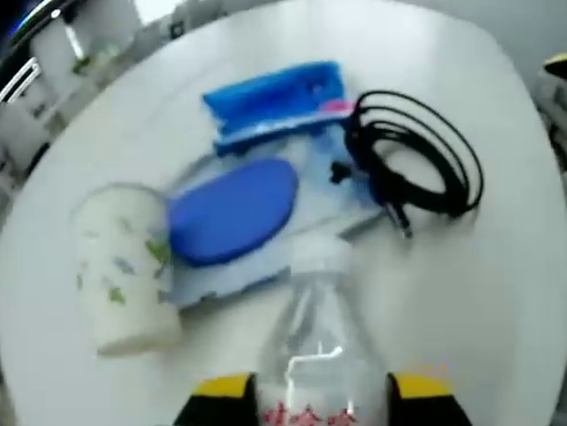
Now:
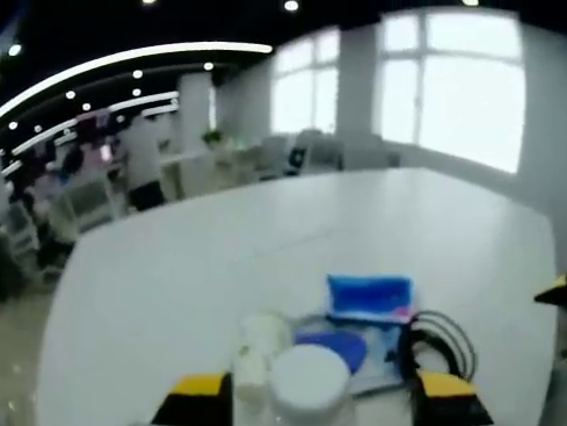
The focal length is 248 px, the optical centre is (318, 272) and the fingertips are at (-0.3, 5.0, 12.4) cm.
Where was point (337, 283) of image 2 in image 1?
[221, 100]
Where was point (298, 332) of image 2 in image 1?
[177, 195]
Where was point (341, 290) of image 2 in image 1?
[230, 107]
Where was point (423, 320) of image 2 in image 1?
[374, 108]
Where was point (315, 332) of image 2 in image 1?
[207, 180]
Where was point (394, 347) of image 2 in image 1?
[343, 155]
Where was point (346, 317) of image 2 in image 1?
[246, 137]
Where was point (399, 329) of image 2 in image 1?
[340, 127]
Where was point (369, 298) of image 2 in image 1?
[277, 102]
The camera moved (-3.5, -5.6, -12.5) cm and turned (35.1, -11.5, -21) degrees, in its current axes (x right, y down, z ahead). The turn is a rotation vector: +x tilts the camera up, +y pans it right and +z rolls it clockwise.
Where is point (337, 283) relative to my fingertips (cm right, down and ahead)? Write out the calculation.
Match in image 1: (221, 100)
Lens distortion: too large to triangulate
Depth: about 36.2 cm
Right of the camera = (x - centre x) * depth / focal length = (337 - 318) * 36.2 / 248 = 2.8 cm
Down from the camera = (y - centre y) * depth / focal length = (283 - 272) * 36.2 / 248 = 1.6 cm
From the fingertips = (right, down, depth) - fingertips = (2.8, 1.6, 36.2) - (-0.3, 5.0, 12.4) = (3.1, -3.4, 23.8) cm
Would closing now pinch that exact spot? no
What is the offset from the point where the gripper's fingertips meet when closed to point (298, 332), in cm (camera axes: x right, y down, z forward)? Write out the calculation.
Match in image 1: (177, 195)
Lens distortion: too large to triangulate
Depth: about 32.3 cm
Right of the camera = (x - centre x) * depth / focal length = (298 - 318) * 32.3 / 248 = -2.6 cm
Down from the camera = (y - centre y) * depth / focal length = (332 - 272) * 32.3 / 248 = 7.8 cm
From the fingertips = (right, down, depth) - fingertips = (-2.6, 7.8, 32.3) - (-0.3, 5.0, 12.4) = (-2.3, 2.8, 19.9) cm
Would closing now pinch that exact spot? no
